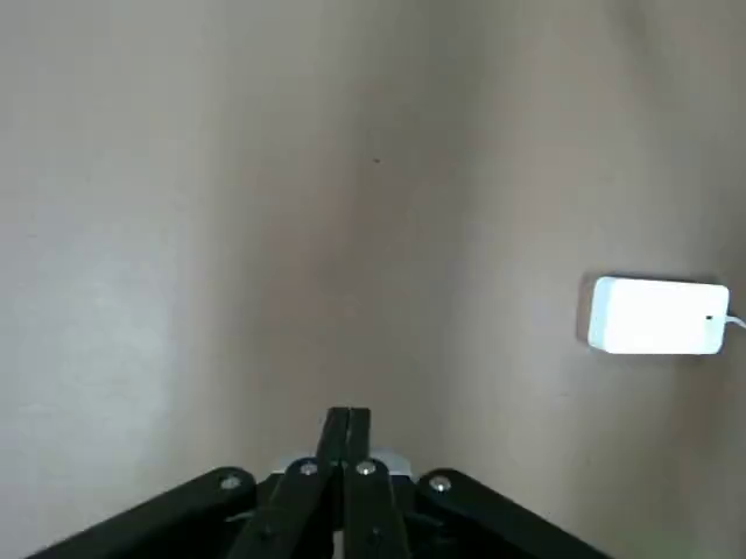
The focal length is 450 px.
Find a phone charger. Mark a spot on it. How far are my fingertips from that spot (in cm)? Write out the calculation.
Where the fingertips would meet: pixel (351, 432), depth ≈ 15.6 cm
Phone charger: pixel (638, 315), depth ≈ 52.0 cm
Ahead = object depth − fingertip depth = 52.0 − 15.6 = 36.4 cm
Right of the fingertips ≈ 31.3 cm
Down from the fingertips ≈ -1.7 cm
Straight-line distance = √(ahead² + right² + down²) = √(36.4² + 31.3² + (-1.7)²) = 48.0 cm
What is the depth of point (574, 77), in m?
0.487
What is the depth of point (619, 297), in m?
0.510
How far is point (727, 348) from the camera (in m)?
0.609
